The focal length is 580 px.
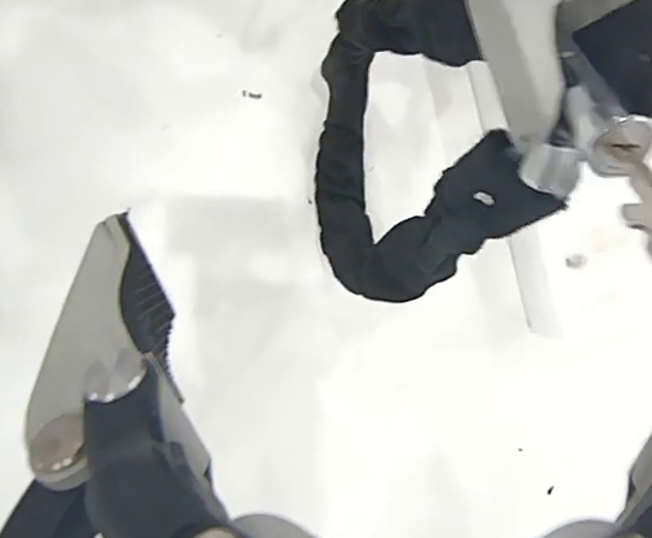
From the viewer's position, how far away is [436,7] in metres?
0.190

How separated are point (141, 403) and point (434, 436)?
14.23 inches

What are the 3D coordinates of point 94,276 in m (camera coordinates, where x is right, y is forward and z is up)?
(-0.040, 0.111, -0.001)

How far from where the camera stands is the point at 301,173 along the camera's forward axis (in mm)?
387

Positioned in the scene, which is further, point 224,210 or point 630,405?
point 630,405

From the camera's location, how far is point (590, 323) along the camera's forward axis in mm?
394

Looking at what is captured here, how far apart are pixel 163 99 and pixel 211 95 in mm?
28

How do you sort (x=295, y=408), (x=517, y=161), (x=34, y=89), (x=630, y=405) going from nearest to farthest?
(x=517, y=161) < (x=34, y=89) < (x=295, y=408) < (x=630, y=405)

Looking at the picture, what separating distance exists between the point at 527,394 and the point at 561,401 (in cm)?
3.1

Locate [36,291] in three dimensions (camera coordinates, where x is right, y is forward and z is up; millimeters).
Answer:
(-165, 371, -12)

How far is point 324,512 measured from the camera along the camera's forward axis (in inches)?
16.19

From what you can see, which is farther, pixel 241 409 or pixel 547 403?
pixel 547 403

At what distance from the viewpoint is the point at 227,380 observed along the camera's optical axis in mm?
394

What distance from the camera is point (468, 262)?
16.28 inches

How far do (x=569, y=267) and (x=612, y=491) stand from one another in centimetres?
19.7

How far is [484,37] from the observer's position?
14.4 centimetres

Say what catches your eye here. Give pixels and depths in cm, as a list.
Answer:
- keyhole (622, 151): 13.0 cm

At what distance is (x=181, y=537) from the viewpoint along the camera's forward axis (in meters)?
0.071
